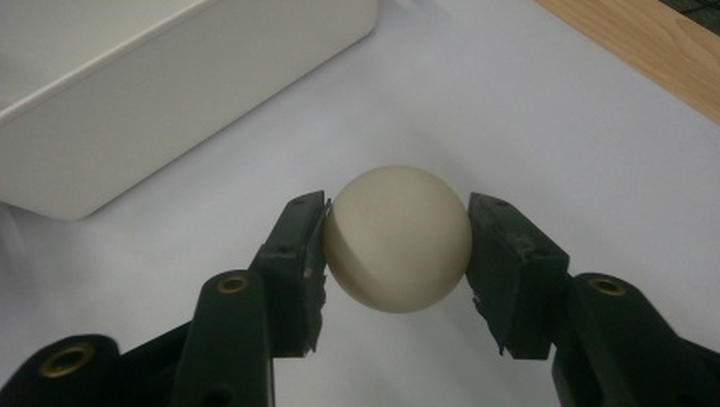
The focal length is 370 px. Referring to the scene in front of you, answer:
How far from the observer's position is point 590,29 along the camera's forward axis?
305 mm

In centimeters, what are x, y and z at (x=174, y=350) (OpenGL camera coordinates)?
(-3.3, -2.6, -6.5)

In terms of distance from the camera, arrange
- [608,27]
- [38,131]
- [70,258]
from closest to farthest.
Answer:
[38,131]
[70,258]
[608,27]

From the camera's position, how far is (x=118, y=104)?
190 millimetres

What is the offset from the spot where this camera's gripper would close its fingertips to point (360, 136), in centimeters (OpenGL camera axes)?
(-0.8, 5.3, -14.4)

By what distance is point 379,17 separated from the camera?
29.7 centimetres

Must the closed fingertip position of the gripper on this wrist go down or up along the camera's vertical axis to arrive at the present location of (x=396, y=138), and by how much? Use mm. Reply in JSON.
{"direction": "up", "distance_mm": 51}

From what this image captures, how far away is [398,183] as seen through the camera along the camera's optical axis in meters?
0.098

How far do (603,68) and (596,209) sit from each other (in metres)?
0.114

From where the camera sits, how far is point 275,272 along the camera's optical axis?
0.074 metres

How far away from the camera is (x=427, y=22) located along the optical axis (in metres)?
0.292

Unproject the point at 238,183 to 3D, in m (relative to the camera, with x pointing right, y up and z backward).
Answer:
(-0.081, 0.013, -0.247)

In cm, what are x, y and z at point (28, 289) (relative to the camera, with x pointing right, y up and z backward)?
(-20.6, -5.4, -22.7)

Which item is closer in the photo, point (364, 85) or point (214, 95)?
point (214, 95)

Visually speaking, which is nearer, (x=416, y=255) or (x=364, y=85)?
(x=416, y=255)

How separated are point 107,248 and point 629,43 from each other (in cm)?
41.7

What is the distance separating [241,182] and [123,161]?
70 mm

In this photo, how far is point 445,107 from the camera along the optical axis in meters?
0.261

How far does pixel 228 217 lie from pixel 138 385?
0.608 feet

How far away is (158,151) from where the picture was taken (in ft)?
0.767

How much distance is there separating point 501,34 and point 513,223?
252 millimetres

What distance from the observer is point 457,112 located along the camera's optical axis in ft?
0.850

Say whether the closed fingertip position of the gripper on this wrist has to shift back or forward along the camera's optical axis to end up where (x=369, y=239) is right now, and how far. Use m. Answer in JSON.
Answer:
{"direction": "back", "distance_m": 0.021}

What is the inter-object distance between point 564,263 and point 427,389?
152 millimetres

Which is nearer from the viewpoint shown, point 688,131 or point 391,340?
point 391,340

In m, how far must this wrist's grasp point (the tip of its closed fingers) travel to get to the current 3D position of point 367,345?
0.117

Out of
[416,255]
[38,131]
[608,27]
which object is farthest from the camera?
[608,27]
